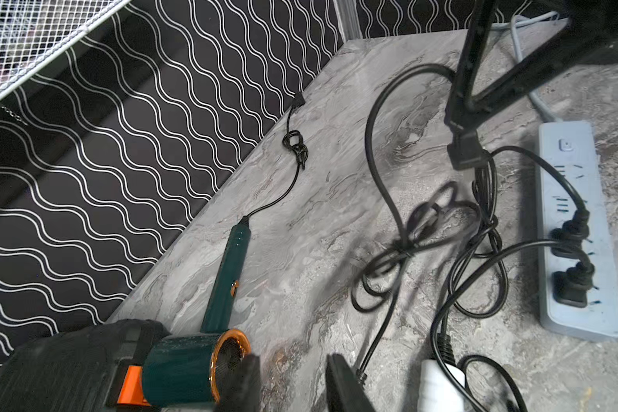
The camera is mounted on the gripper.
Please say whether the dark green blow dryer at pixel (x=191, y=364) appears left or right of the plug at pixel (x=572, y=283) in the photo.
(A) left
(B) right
(A)
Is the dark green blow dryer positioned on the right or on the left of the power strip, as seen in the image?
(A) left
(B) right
(A)
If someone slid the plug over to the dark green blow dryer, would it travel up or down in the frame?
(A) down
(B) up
(A)
